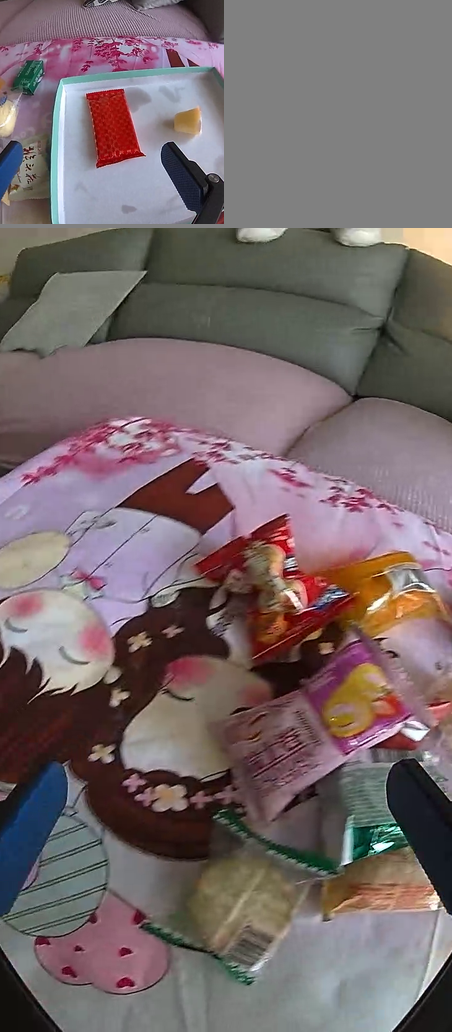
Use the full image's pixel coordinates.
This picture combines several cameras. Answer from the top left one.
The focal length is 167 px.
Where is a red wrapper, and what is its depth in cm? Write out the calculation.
Position in the image: (113, 126)
Edges: (92, 130), (132, 120)
Size in pixels = √((132 − 92)² + (130 − 120)²) = 41 px
Real size ≈ 5.5 cm
Distance = focal length × real size ÷ size in pixels = 167 × 5.5 ÷ 41 = 22.4 cm
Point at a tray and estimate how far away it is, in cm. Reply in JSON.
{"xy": [58, 119], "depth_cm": 22.4}
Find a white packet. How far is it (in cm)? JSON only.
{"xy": [31, 169], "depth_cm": 18.5}
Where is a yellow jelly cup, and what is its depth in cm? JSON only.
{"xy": [188, 121], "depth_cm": 18.7}
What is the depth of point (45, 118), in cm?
25.2
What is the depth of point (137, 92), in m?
0.267
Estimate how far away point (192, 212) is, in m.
0.138
